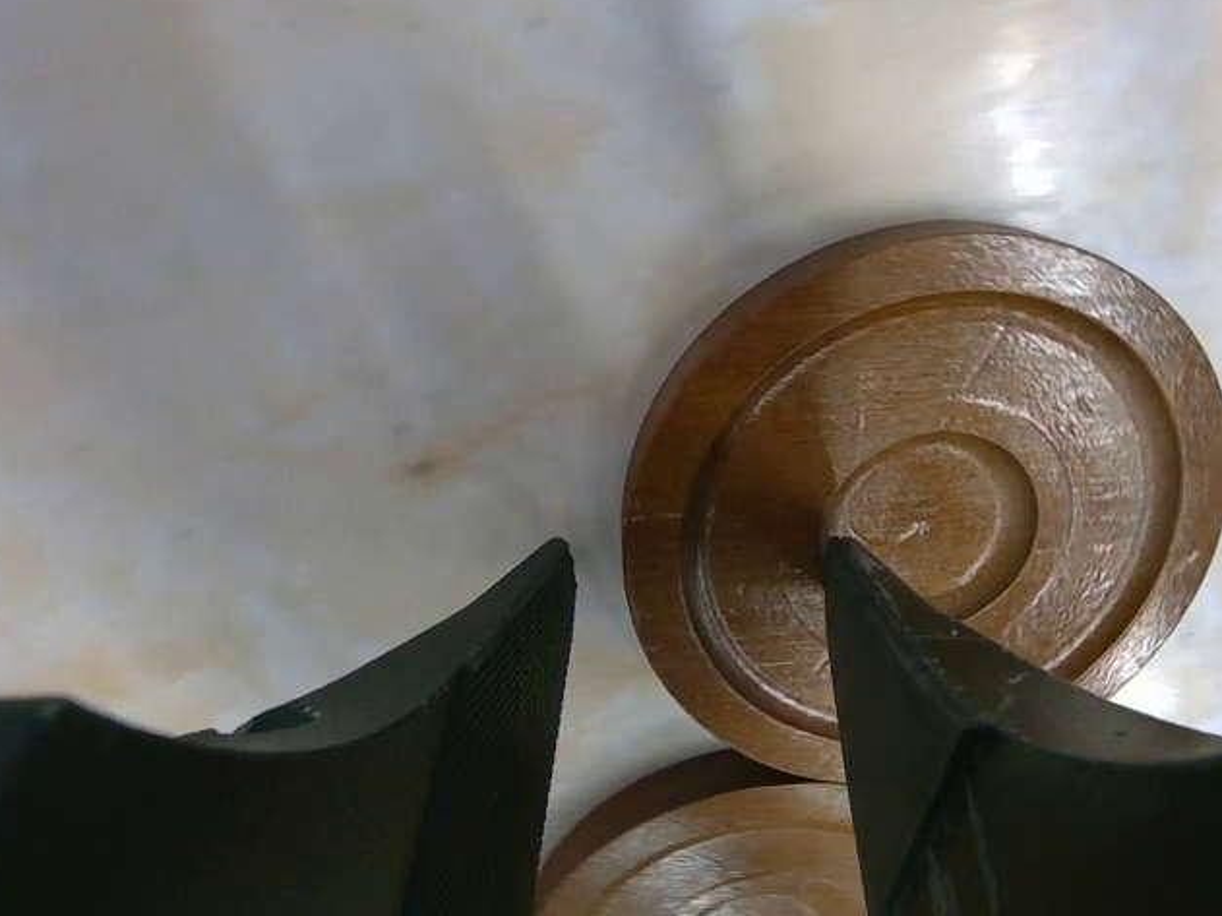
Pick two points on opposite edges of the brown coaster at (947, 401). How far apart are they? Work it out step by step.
True size ≈ 10.9 cm
Opposite edges: (626, 578), (1219, 390)
Size in the image = sqrt((1219 - 626)^2 + (578 - 390)^2) = 622 px
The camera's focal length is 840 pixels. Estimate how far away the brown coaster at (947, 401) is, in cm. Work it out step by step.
Distance = focal length * true size / size in the image = 840 * 10.9 / 622 = 14.7 cm
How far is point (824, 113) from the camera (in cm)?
12.8
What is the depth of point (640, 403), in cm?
14.3
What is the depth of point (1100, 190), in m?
0.14
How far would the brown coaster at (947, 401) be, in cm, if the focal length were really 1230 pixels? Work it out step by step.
Distance = focal length * true size / size in the image = 1230 * 10.9 / 622 = 21.6 cm
